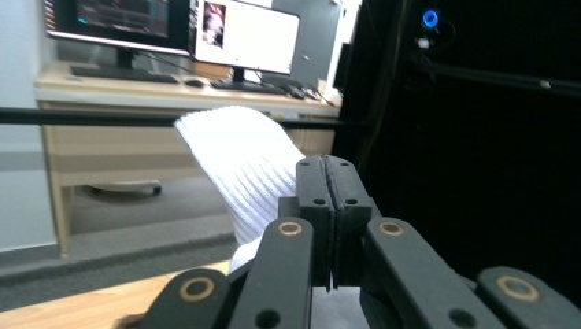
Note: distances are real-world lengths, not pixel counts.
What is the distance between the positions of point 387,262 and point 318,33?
4.562 meters

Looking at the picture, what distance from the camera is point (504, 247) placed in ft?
3.753

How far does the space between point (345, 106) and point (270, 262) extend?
4.852ft

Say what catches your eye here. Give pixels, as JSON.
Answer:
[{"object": "white sock", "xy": [240, 161]}]

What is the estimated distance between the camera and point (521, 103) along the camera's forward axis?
3.564 feet

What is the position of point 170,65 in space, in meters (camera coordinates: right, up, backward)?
(-0.718, 0.594, -1.768)

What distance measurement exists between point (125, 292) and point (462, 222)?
130.3cm

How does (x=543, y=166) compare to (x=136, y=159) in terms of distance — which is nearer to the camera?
(x=543, y=166)

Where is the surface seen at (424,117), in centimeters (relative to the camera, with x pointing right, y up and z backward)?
(63.9, 22.8, -142.4)

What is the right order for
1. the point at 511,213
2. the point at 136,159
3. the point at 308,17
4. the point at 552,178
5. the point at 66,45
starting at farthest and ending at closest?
1. the point at 308,17
2. the point at 66,45
3. the point at 136,159
4. the point at 511,213
5. the point at 552,178

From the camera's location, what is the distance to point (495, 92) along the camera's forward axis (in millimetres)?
1157

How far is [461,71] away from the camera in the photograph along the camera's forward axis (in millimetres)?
1249

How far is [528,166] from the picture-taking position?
107.5 cm

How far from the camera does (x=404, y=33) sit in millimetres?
1358

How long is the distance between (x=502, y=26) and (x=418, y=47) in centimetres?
33.3

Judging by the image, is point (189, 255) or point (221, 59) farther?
point (221, 59)

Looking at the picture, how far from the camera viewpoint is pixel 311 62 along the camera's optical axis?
14.126 feet

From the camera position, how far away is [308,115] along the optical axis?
1.648 m
